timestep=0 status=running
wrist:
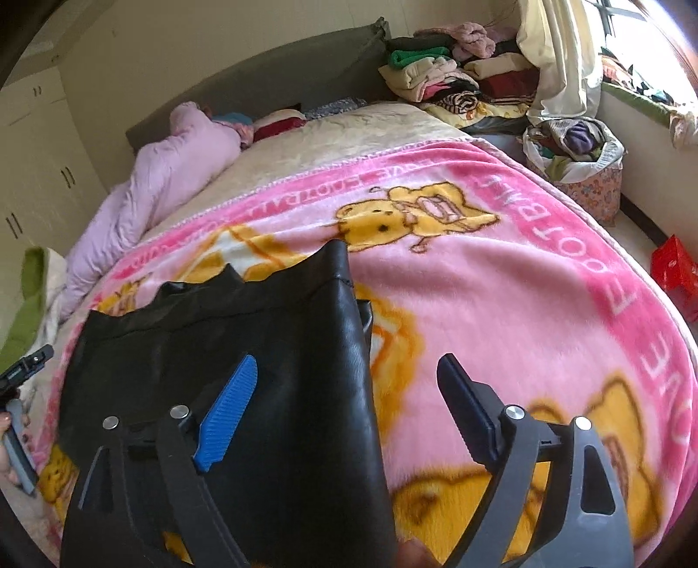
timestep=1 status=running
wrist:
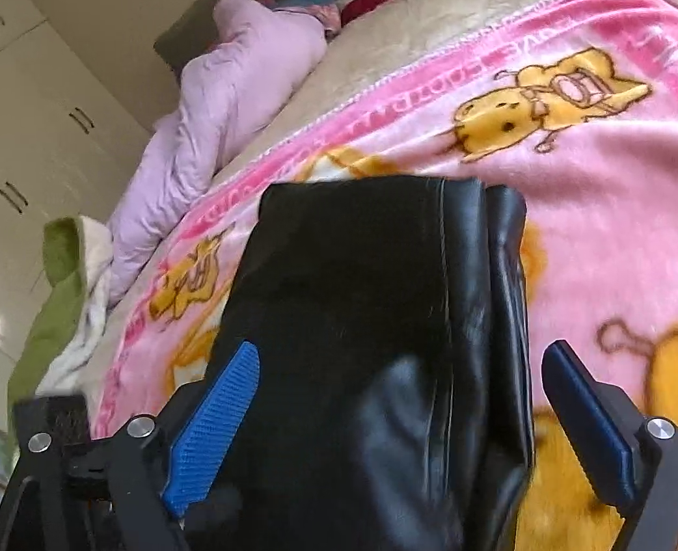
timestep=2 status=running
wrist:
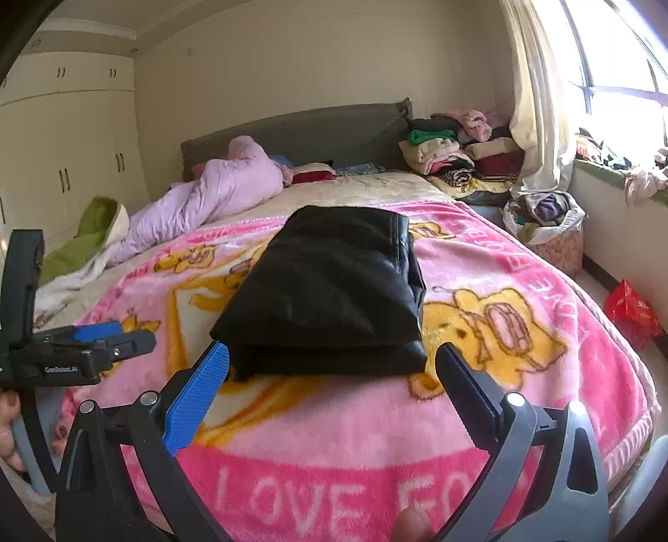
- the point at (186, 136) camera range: 2.06 meters.
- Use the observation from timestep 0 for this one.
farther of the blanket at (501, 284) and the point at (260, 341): The blanket at (501, 284).
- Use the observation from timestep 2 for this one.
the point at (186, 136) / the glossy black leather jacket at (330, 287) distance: 2.76 meters.
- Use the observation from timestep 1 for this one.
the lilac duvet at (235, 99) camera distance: 0.96 meters.
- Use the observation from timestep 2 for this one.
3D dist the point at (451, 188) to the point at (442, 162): 0.19 meters.
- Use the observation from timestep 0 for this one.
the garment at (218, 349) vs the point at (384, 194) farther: The point at (384, 194).
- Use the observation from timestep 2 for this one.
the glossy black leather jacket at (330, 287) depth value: 0.24 meters.
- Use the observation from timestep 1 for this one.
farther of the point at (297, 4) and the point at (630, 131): The point at (297, 4).
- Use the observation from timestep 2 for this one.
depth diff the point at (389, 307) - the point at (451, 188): -1.23 meters.
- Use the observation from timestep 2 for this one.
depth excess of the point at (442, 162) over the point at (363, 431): 1.26 meters.
